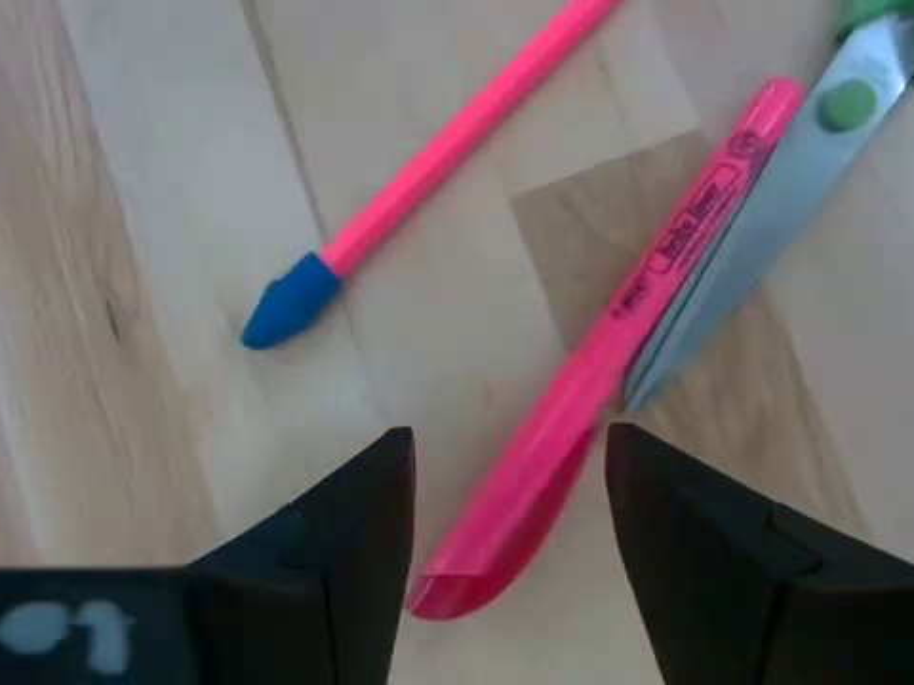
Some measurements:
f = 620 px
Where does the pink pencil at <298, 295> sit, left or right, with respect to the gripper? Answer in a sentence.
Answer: With the gripper as reference, the pink pencil at <298, 295> sits to the left.
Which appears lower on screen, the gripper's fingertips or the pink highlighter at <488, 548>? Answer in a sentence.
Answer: In the picture, the pink highlighter at <488, 548> appears lower than the gripper's fingertips.
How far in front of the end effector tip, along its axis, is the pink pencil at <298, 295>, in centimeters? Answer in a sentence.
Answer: The axial distance from the jaws to the pink pencil at <298, 295> is 3.5 cm.
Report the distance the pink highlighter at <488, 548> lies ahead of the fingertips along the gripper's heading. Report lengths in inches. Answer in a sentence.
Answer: The forward distance from the fingertips along the approach axis to the pink highlighter at <488, 548> is 0.4 in.
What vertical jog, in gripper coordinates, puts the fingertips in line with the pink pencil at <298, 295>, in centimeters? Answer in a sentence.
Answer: For the arm to point straight at the pink pencil at <298, 295>, its up/down shift in the gripper's frame is 2.0 cm up.
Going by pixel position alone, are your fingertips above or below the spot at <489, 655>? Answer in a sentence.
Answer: The fingertips appear above the spot at <489, 655> in the image.
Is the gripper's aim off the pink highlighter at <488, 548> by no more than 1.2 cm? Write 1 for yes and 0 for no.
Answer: 0
